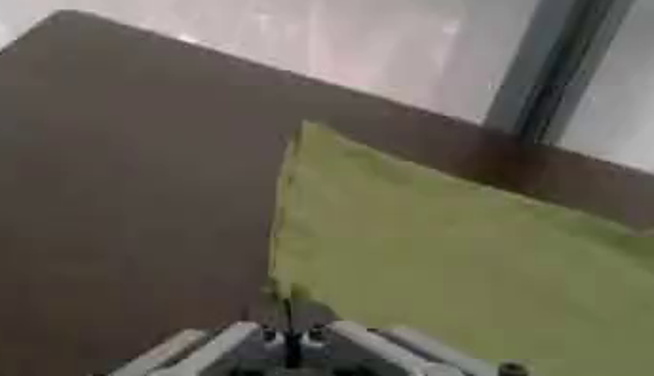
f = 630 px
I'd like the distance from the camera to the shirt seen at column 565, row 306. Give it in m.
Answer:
About 0.401 meters.
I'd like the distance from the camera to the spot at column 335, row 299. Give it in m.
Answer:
About 0.345 meters.
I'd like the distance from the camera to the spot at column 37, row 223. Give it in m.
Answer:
About 0.325 meters.
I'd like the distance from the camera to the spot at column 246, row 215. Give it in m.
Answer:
About 0.386 meters.
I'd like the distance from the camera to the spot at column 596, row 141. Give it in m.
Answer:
About 0.856 meters.
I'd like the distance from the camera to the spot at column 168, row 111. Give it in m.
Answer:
About 0.473 meters.
